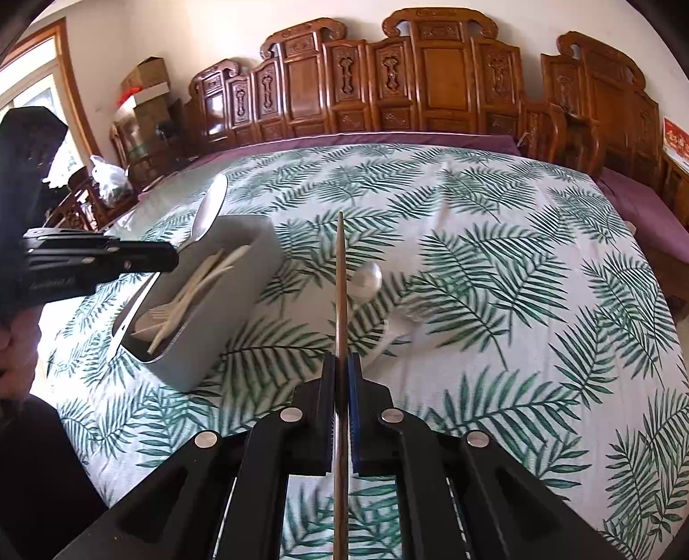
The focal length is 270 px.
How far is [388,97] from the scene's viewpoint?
104.7 centimetres

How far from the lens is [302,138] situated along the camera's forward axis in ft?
4.123

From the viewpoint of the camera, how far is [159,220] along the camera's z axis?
55.6 cm

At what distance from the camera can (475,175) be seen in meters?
0.422

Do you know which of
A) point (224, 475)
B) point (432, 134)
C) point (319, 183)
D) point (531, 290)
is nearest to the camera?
point (224, 475)

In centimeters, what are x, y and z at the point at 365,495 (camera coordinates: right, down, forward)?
(1.4, 13.5, 13.3)

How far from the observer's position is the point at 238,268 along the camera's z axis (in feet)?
0.810

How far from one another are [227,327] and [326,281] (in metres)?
0.111

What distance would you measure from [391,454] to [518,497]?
39 mm

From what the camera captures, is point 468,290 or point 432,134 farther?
point 432,134

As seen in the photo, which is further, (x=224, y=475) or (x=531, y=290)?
(x=531, y=290)

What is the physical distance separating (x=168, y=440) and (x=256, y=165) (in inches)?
26.42

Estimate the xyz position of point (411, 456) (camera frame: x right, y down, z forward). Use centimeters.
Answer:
(1.8, 4.6, 6.0)

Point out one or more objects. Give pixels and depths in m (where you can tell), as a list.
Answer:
- white spoon (369, 278): 0.274 m
- wooden chopstick (340, 278)

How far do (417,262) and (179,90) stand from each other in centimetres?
226.7

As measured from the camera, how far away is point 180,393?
0.681ft

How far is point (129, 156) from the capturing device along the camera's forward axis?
1.358 metres

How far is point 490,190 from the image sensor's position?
0.377 m
